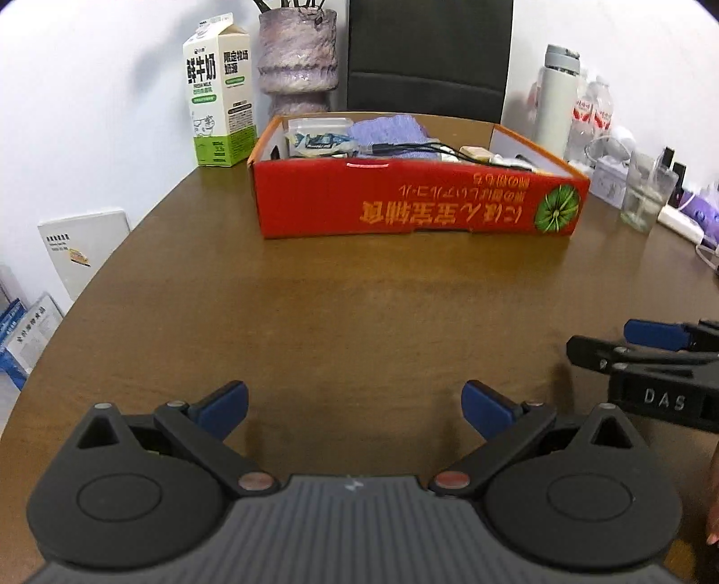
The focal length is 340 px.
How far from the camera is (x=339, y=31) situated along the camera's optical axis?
44.4 cm

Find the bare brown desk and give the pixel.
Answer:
(359, 306)

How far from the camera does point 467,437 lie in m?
0.15

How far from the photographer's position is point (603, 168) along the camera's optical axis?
1.344ft

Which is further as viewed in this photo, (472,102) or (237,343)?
(472,102)

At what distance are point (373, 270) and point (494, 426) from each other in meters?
0.16

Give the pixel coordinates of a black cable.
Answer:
[404, 148]

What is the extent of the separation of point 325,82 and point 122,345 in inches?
17.94

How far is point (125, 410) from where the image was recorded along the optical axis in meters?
0.15

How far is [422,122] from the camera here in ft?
1.39

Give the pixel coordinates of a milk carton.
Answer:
[220, 90]

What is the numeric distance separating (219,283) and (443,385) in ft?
0.56

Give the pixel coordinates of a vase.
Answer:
(296, 59)

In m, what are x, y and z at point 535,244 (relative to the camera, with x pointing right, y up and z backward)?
(0.176, 0.055, -0.292)

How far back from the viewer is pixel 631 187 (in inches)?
13.61

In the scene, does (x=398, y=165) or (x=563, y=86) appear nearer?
(x=398, y=165)

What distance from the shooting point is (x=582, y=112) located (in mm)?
472

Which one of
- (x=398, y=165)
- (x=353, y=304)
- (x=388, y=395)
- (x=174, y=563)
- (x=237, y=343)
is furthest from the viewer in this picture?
(x=398, y=165)

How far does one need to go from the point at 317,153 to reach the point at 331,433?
0.948ft

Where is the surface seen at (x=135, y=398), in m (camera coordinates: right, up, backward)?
(-0.126, -0.056, -0.157)

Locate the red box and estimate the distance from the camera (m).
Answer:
(417, 202), 0.267 m

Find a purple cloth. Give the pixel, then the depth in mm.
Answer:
(388, 130), 352 mm

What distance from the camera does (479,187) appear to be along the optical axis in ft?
0.85
